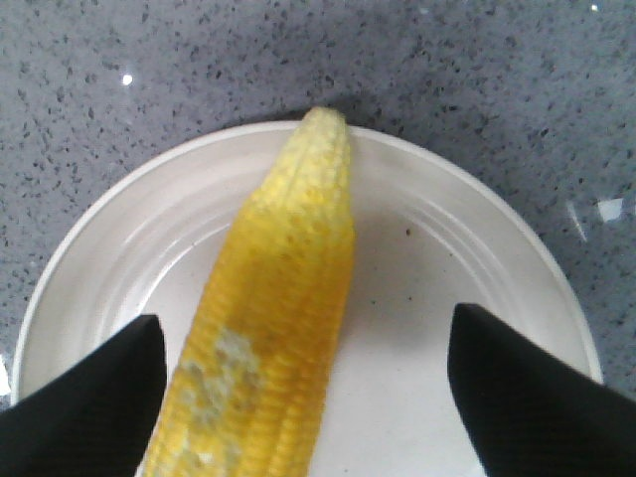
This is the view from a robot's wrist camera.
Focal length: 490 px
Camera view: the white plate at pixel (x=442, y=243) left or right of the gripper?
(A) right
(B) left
A

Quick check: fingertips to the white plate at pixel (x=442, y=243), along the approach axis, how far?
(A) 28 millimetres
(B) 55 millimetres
B

